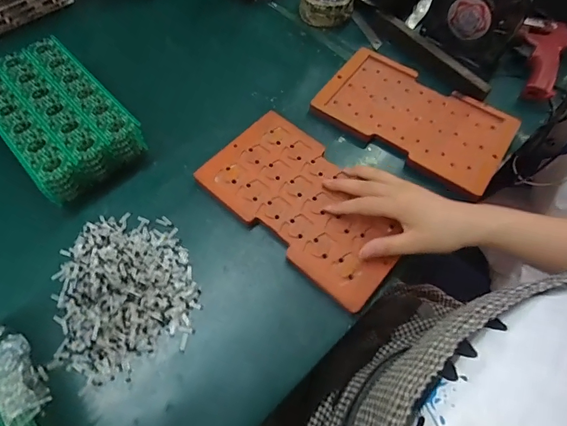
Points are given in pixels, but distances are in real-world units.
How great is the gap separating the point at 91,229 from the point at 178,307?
132mm

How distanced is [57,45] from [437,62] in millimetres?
509

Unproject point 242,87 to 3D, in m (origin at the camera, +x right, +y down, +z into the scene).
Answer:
(-0.058, -0.178, 0.539)

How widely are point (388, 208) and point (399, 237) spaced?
1.28 inches

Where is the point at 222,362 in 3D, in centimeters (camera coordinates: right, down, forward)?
(-5.9, 14.2, 38.3)

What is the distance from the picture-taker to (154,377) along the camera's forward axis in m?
0.373

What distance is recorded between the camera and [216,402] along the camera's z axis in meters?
0.366

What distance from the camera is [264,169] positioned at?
46.9 centimetres

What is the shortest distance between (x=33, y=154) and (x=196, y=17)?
33.2cm

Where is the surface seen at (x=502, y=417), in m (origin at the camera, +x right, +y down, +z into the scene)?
(0.121, 0.113, 0.230)

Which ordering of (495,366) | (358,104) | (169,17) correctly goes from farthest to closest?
(169,17)
(358,104)
(495,366)

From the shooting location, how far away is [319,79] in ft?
1.826

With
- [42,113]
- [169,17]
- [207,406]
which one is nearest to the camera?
[207,406]

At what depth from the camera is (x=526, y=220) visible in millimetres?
399

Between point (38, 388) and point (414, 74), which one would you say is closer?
point (38, 388)

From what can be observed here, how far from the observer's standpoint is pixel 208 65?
551mm

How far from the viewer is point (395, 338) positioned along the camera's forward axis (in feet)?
1.644

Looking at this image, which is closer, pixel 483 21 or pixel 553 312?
pixel 553 312

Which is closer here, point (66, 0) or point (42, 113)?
point (42, 113)

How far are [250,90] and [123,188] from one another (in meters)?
0.218

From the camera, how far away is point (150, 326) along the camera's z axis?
38.8 centimetres

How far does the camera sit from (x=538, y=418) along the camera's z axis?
0.724 ft

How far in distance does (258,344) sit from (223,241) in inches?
4.70
